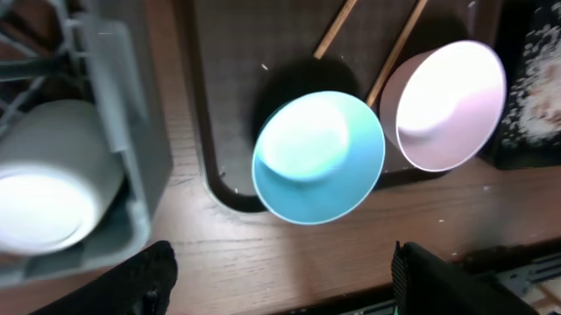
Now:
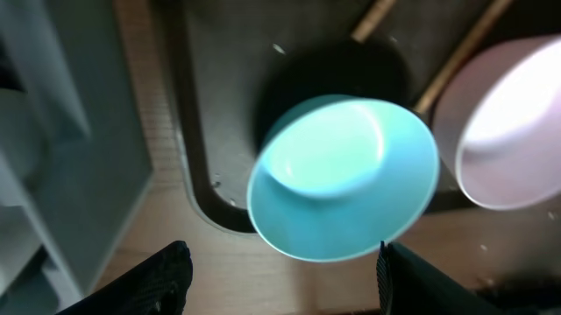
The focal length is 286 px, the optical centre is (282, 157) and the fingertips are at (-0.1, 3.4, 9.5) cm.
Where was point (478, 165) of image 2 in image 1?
[419, 146]
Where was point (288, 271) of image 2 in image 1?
[286, 254]
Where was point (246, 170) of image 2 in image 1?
[247, 161]
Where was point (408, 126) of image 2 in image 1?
[359, 112]
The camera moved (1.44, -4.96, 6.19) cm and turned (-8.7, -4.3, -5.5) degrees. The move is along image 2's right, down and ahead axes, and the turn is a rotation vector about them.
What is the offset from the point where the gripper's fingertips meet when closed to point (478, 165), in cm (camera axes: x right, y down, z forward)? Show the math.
In image 1: (419, 146)
Lens distortion: small
With the camera's turn undone = (419, 146) rotated by (8.7, 4.3, 5.5) degrees = (451, 116)
Disparity in y = 116 - 165 = -49 px
Pixels from centre = 116 - 157 = -41 px
Depth = (focal length * move down - pixels from centre * move ahead) / disparity = (286 * (-4.96) - (-41) * 6.19) / (-49) = (-1418.56 - (-253.79)) / (-49) = -1164.77 / (-49) = 23.8 cm
Right of the camera = (x - centre x) * depth / focal length = (478 - 282) * 23.8 / 286 = 16.3 cm
Down from the camera = (y - centre y) * depth / focal length = (165 - 157) * 23.8 / 286 = 0.7 cm
Offset = (right, down, depth) - fingertips = (16.3, 0.7, 23.8) - (-0.1, 3.4, 9.5) = (16.4, -2.7, 14.3) cm
Is that point where the fingertips would close? no
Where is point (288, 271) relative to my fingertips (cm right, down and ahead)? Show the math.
In image 1: (286, 254)
Lens distortion: small
With the camera's turn undone = (286, 254) rotated by (8.7, 4.3, 5.5) degrees = (300, 209)
Disparity in y = 209 - 271 = -62 px
Pixels from centre = 209 - 157 = 52 px
Depth = (focal length * move down - pixels from centre * move ahead) / disparity = (286 * (-4.96) - 52 * 6.19) / (-62) = (-1418.56 - 321.88) / (-62) = -1740.44 / (-62) = 28.1 cm
Right of the camera = (x - centre x) * depth / focal length = (288 - 282) * 28.1 / 286 = 0.6 cm
Down from the camera = (y - centre y) * depth / focal length = (271 - 157) * 28.1 / 286 = 11.2 cm
Offset = (right, down, depth) - fingertips = (0.6, 11.2, 28.1) - (-0.1, 3.4, 9.5) = (0.7, 7.8, 18.6) cm
Is that point where the fingertips would close? no
